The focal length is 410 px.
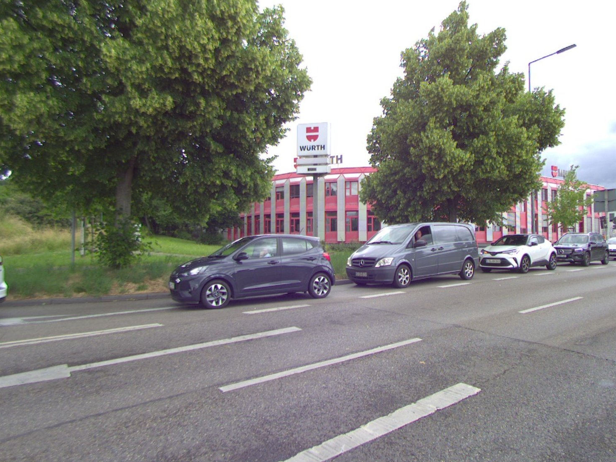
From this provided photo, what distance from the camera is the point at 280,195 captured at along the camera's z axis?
146 ft

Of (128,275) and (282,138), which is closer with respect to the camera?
(128,275)

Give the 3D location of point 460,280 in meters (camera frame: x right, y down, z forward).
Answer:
(4.70, 1.46, 12.50)

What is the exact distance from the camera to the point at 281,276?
9075mm

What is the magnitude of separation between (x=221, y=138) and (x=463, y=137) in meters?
10.9

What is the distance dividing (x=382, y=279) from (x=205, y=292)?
4982 millimetres

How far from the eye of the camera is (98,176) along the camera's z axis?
456 inches

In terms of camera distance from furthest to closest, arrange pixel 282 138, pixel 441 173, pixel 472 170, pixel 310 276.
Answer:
pixel 472 170 → pixel 441 173 → pixel 282 138 → pixel 310 276

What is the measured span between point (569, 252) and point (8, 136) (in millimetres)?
22017

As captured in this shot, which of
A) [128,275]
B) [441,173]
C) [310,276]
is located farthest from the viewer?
[441,173]

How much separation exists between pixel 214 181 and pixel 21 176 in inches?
198

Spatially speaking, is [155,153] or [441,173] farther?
[441,173]

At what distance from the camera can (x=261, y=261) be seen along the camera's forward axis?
894 cm

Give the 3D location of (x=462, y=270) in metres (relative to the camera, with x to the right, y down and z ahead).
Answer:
(4.98, 1.23, 13.08)

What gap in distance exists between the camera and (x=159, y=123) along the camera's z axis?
30.9 feet

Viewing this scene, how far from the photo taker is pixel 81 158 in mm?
12753

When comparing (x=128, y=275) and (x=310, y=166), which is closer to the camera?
(x=128, y=275)

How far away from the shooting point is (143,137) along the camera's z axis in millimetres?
10511

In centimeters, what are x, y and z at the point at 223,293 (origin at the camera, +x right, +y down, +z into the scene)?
(-170, 121, 853)

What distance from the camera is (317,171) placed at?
88.1 ft

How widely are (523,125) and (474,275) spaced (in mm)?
6632

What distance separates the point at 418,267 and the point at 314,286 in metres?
3.77

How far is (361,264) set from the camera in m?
11.7
